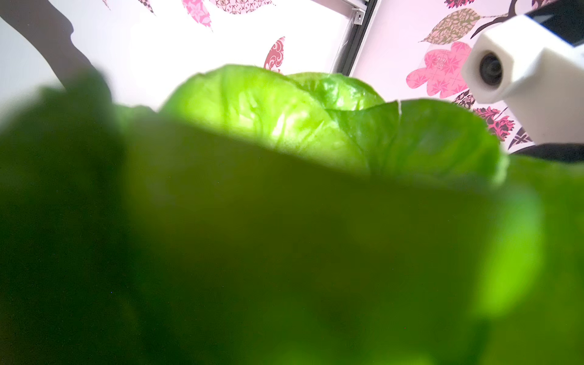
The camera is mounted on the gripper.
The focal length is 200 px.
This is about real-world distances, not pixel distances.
(1) Tell me how far it is between point x=259, y=63 and point x=323, y=36.
Solution: 21.0 cm.
(2) Give me the range from the camera to point x=259, y=63.
Solution: 50.7 cm.
(3) Give me the range from the camera to point x=198, y=301.
Solution: 8.0 cm.
(4) Compared with point x=474, y=94, is point x=259, y=19 closer to the camera? (yes/no)
Solution: No.
(5) Point x=81, y=58 closer than 60 cm to the lens? (yes/no)
Solution: Yes.
(6) How far does point x=323, y=36 lie from the point of view of this shot?
Solution: 57.6 cm.
(7) what depth is point x=523, y=90 at
Solution: 11.0 cm.
